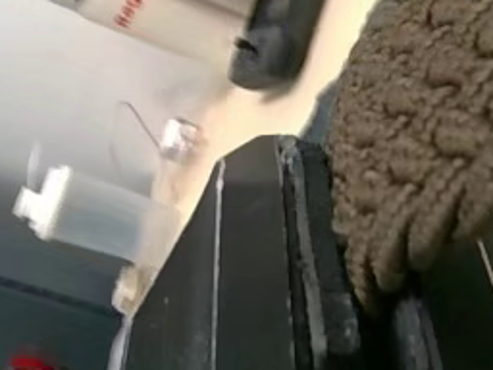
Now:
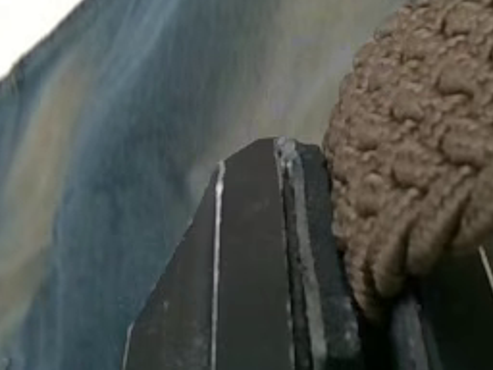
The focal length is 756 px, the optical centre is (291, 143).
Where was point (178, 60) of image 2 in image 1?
hidden
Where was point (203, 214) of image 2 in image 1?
on the gripper
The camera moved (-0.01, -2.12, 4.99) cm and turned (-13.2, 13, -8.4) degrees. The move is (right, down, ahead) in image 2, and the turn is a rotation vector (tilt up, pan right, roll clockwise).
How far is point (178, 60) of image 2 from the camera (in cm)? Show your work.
In image 1: hidden, so can't triangulate
Depth by eye ~ 31.7 cm
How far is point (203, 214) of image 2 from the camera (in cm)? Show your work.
In image 1: it moves with the camera, so can't triangulate
Depth by eye ~ 7.2 cm
